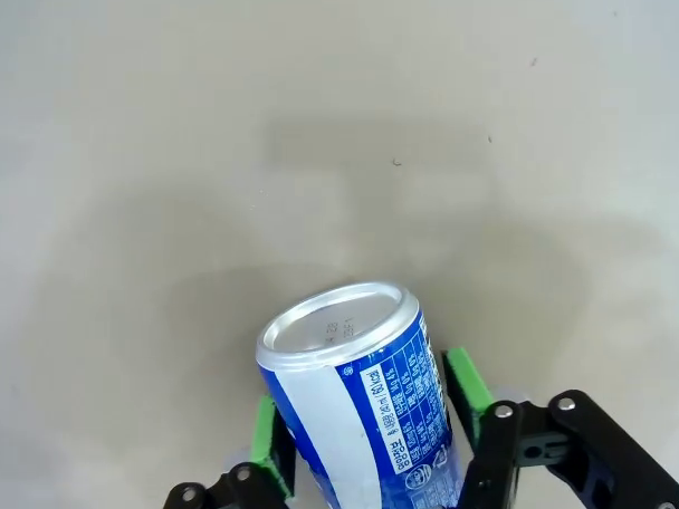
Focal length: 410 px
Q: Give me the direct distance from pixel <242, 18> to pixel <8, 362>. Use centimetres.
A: 18.4 centimetres
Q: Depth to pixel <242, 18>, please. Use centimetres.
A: 12.0 centimetres
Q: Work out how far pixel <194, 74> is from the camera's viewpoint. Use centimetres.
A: 12.4 centimetres
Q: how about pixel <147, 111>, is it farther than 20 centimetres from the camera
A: no
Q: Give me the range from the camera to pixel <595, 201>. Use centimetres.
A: 14.5 centimetres
